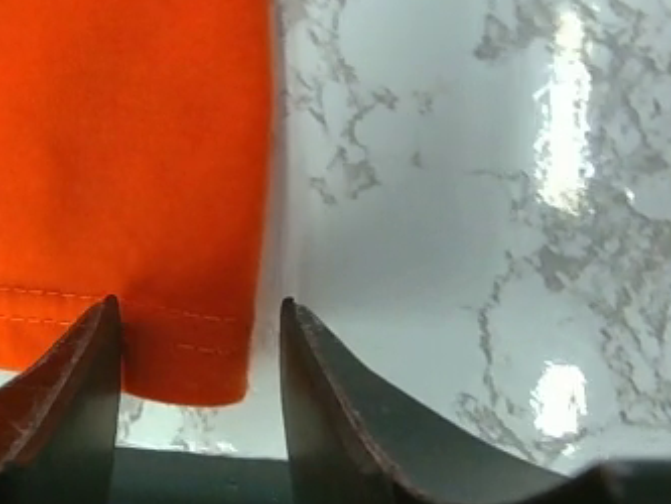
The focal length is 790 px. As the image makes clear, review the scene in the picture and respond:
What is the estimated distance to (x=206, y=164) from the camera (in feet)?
0.48

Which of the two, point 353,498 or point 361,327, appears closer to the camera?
point 353,498

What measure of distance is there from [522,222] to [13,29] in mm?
101

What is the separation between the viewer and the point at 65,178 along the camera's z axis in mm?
148

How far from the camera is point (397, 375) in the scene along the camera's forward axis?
0.16 meters

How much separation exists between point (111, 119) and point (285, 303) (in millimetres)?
48

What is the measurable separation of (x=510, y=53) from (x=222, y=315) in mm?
71

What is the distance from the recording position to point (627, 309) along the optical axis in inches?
5.86

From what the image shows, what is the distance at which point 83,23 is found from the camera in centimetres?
14.1

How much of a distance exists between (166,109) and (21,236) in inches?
1.61

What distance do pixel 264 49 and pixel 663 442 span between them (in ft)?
0.33

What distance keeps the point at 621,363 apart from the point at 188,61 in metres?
0.10

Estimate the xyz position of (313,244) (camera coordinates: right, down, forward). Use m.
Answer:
(-0.005, -0.001, 0.153)

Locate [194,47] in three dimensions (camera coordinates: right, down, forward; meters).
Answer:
(-0.026, -0.037, 0.141)

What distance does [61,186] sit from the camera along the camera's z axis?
0.15 metres

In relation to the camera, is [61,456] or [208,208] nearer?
[61,456]

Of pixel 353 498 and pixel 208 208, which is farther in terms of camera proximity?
pixel 208 208

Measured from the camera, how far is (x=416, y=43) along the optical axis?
0.14 m

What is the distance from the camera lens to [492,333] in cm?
15.3

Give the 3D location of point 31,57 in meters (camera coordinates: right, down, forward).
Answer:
(-0.058, -0.037, 0.143)

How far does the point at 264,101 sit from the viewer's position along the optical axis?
0.14 m
